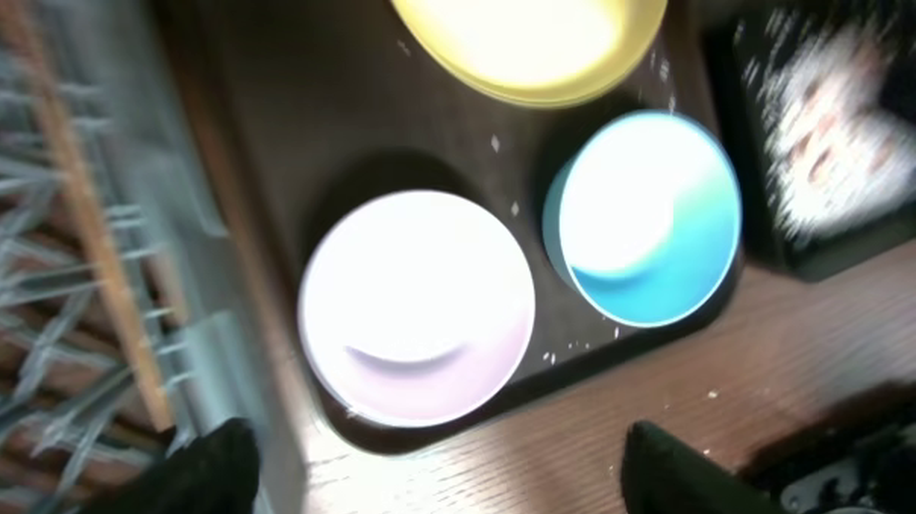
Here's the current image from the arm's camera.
Measured against the light blue bowl located at 651,152, does the brown tray located at 358,123 sit left or right in the frame?
Left
is the yellow plate located at 543,53 on the left or right of the robot's hand in this shot?
Right
To drag the yellow plate located at 543,53 across to the light blue bowl located at 651,152, does it go up or down in the image?
Down
In which vertical direction within the image would the gripper move toward the brown tray located at 358,123?
Up
